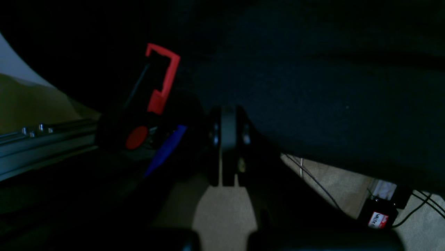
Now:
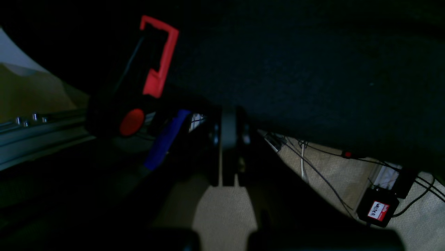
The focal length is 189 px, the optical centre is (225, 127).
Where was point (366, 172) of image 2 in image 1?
[365, 183]
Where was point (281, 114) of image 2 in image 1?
[270, 131]
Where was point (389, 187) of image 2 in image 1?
[388, 198]
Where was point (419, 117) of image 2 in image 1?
[388, 136]
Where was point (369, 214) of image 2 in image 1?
[369, 225]
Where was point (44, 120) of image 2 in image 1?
[50, 130]
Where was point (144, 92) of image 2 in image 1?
[148, 109]
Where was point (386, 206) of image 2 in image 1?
[386, 217]
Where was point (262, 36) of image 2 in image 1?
[252, 63]
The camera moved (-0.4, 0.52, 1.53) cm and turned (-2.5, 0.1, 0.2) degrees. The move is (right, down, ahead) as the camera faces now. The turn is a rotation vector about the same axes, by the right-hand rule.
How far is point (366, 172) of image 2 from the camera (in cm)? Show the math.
In image 1: (365, 183)
Lens distortion: small
Without the rotation = (365, 183) rotated by (2.5, -0.1, -0.2) degrees = (363, 174)
Parallax in x = 363 - 366 = -3 px, too small to triangulate
Depth by eye ~ 76.2 cm
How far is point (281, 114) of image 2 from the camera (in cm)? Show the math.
In image 1: (270, 131)
Lens distortion: small
Without the rotation = (270, 131) rotated by (2.5, -0.1, -0.2) degrees = (270, 123)
Parallax in x = 270 - 281 = -11 px
Pixels from centre = 270 - 225 = 45 px
Depth = (focal length * move right - pixels from centre * move ahead) / parallax = (189 * (-0.4) - 45 * 1.53) / (-11) = (-75.6 - 68.85) / (-11) = -144.45 / (-11) = 13.1 cm
